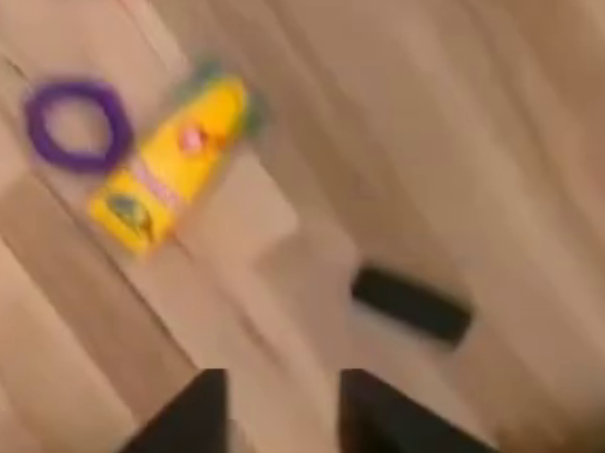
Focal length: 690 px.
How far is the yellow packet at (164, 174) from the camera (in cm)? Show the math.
True size ≈ 9.9 cm
Edges: (112, 238), (242, 80)
Apparent size = √((242 − 112)² + (238 − 80)²) = 205 px
Depth = focal length × true size ÷ apparent size = 690 × 9.9 ÷ 205 = 33.3 cm
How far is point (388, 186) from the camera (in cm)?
33.8
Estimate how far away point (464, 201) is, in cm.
33.8
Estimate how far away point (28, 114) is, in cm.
34.0
